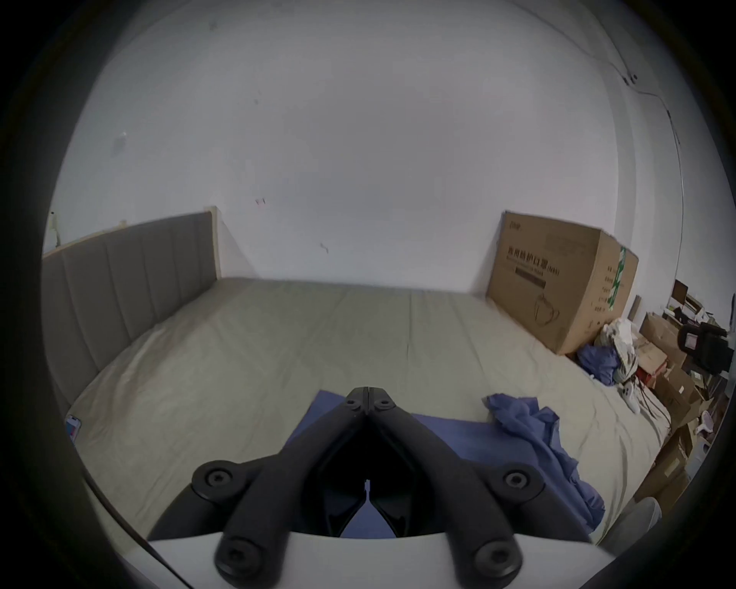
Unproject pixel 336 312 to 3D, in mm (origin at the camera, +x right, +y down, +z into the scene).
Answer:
(-114, 62, 772)

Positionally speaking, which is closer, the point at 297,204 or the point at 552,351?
the point at 552,351

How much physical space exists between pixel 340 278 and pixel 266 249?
0.405 metres

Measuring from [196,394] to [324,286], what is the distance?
735 millimetres

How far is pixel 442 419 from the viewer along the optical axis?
0.378 m

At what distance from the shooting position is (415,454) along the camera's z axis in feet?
0.188

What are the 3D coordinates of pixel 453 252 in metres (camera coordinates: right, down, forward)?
(0.446, -0.227, 1.074)

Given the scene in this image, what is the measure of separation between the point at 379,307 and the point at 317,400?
1.627ft

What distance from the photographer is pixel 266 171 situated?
0.860m

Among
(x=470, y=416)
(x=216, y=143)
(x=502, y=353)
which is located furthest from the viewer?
(x=216, y=143)

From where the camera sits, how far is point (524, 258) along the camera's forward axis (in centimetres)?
85.3

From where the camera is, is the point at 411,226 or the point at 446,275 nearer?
the point at 411,226

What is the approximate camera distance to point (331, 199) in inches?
37.06

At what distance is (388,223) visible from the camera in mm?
1002

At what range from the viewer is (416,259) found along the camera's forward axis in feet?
3.539

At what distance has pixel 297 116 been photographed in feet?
2.512

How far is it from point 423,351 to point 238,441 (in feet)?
1.676

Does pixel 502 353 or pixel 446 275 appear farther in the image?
pixel 446 275

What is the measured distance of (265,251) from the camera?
100.9cm

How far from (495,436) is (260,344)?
2.021ft

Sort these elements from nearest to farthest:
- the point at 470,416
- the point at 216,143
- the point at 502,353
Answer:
the point at 470,416 → the point at 502,353 → the point at 216,143

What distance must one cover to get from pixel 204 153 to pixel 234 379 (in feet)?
3.783

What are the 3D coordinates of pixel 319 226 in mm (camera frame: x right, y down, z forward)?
(-235, -330, 985)
